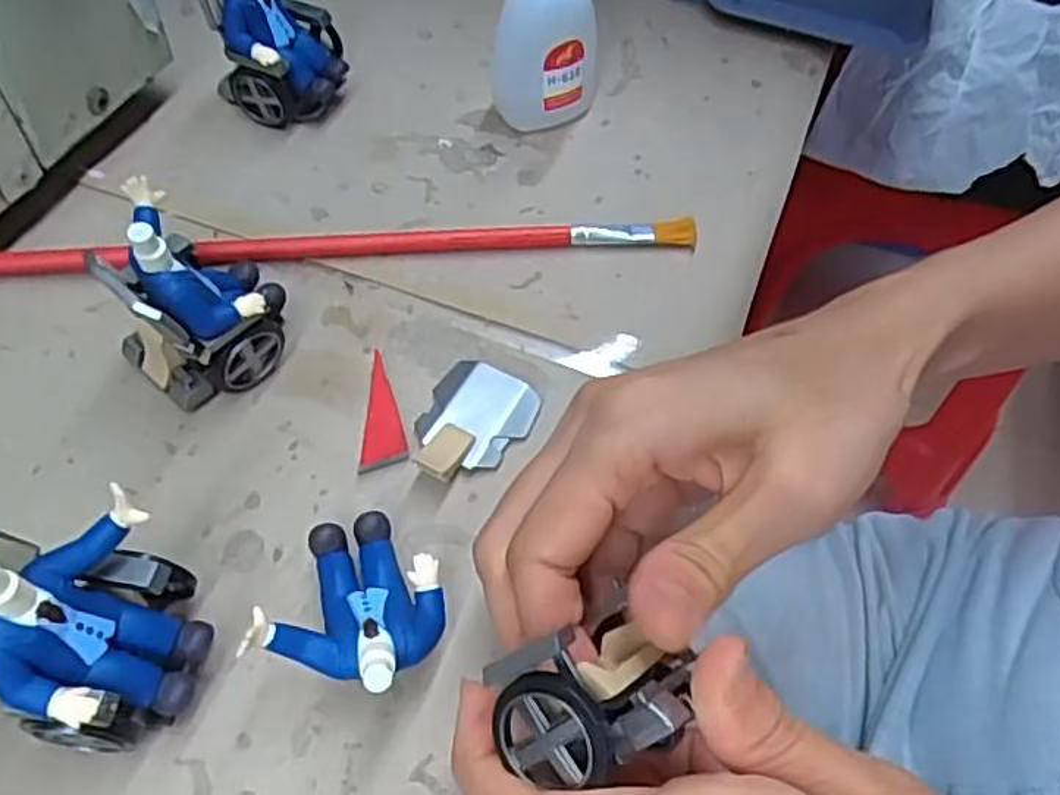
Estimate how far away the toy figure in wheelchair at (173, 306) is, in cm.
27.4
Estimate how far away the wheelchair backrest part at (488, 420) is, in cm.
29.1
